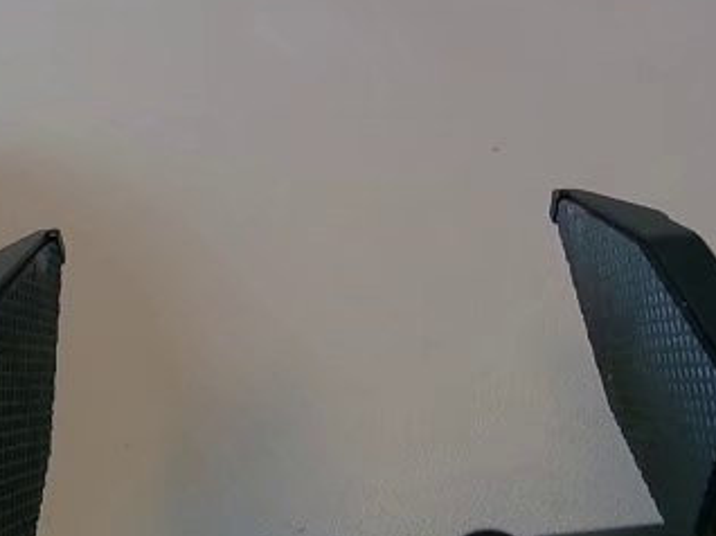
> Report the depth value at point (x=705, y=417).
It's roughly 93 mm from the lens.
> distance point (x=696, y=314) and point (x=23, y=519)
Somewhere around 78 mm.
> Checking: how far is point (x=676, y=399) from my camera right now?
100 mm or so.
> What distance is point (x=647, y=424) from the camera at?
The depth is 109 mm.
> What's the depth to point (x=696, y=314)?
Its depth is about 97 mm.
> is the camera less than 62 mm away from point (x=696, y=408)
no
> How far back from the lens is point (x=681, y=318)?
Maybe 97 mm.
